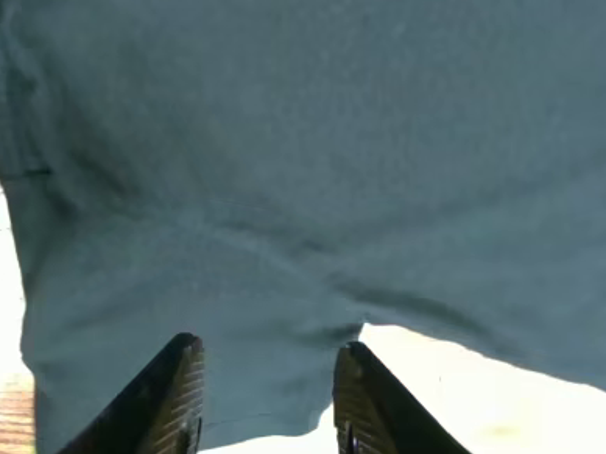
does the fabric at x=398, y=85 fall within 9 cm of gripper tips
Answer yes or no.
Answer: No
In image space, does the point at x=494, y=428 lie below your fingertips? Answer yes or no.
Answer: Yes
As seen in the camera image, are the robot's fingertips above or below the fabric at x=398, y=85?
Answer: Below
